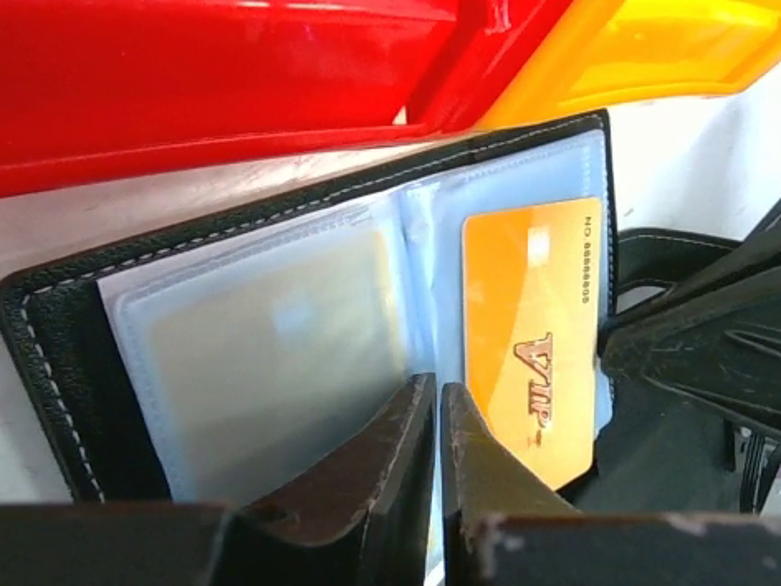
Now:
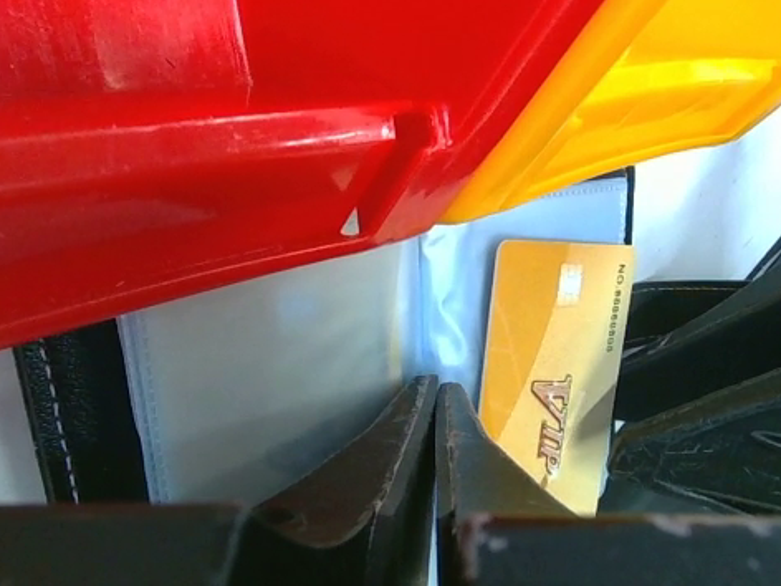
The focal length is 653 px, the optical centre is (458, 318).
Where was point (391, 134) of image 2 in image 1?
[453, 17]
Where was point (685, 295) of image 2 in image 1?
[686, 248]
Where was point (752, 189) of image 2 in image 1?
[746, 158]
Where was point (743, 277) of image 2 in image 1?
[740, 238]
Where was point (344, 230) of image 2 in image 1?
[397, 121]
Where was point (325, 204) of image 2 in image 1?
[386, 85]
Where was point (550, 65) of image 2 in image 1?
out of view
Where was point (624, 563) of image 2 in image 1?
on the gripper
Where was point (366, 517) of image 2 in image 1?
on the gripper
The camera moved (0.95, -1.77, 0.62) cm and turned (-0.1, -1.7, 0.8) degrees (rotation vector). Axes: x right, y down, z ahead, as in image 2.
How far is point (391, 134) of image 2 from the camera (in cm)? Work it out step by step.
Same point in image 1: (453, 17)
Lens distortion: small
With the camera's turn undone = (453, 17) rotated by (0.1, 1.7, -0.8) degrees = (468, 16)
Disparity in y = 16 - 134 = -118 px
Pixels from centre = 16 - 318 = -302 px
Depth = (focal length * move down - pixels from centre * move ahead) / disparity = (653 * (-1.77) - (-302) * 0.62) / (-118) = (-1155.81 - (-187.24)) / (-118) = -968.57 / (-118) = 8.2 cm
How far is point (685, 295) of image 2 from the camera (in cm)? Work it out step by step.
Same point in image 1: (686, 248)
Lens distortion: small
With the camera's turn undone = (686, 248) rotated by (0.1, 1.7, -0.8) degrees = (707, 243)
Disparity in y = 243 - 295 = -52 px
Pixels from centre = 243 - 318 = -75 px
Depth = (focal length * move down - pixels from centre * move ahead) / disparity = (653 * (-1.77) - (-75) * 0.62) / (-52) = (-1155.81 - (-46.5)) / (-52) = -1109.31 / (-52) = 21.3 cm
